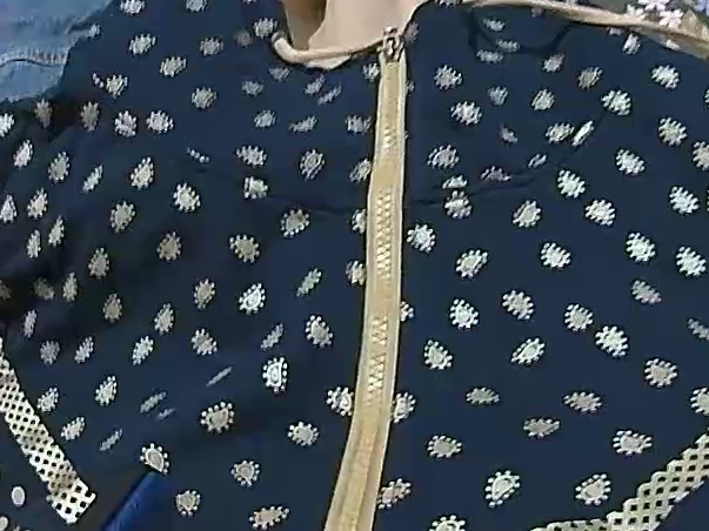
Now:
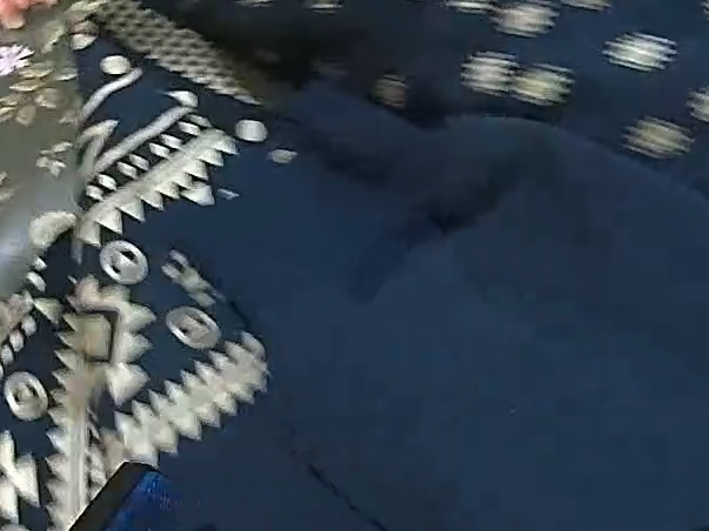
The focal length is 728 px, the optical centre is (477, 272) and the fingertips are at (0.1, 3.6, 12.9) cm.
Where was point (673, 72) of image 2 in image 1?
[109, 177]
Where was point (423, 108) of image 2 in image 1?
[19, 287]
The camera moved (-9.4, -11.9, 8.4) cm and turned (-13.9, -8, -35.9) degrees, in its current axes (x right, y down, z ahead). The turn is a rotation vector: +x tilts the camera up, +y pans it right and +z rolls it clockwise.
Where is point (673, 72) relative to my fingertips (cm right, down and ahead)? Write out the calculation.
Match in image 1: (109, 177)
Lens distortion: too large to triangulate
Estimated depth ≈ 17.7 cm
Right of the camera ≈ 5.0 cm
Down from the camera ≈ -5.1 cm
From the fingertips = (right, down, depth) - fingertips = (5.0, -5.1, 17.7) - (0.1, 3.6, 12.9) = (4.9, -8.7, 4.8) cm
Would closing now pinch that exact spot? no
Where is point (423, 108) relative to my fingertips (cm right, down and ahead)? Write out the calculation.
Match in image 1: (19, 287)
Lens distortion: too large to triangulate
Estimated depth ≈ 19.4 cm
Right of the camera = (x - centre x) * depth / focal length = (423 - 477) * 19.4 / 728 = -1.4 cm
Down from the camera = (y - centre y) * depth / focal length = (108 - 272) * 19.4 / 728 = -4.4 cm
From the fingertips = (right, down, depth) - fingertips = (-1.4, -4.4, 19.4) - (0.1, 3.6, 12.9) = (-1.5, -8.0, 6.5) cm
Would closing now pinch that exact spot? no
